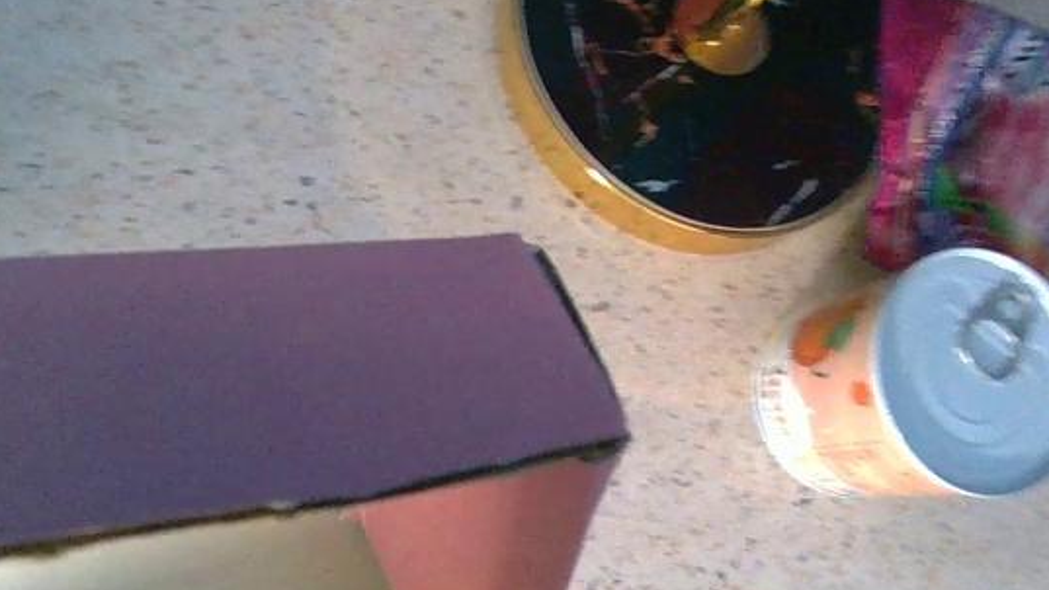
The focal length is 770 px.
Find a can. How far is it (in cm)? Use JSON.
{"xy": [928, 379], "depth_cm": 22.1}
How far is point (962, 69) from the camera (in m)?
0.278
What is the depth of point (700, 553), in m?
0.265
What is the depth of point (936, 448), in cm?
21.8
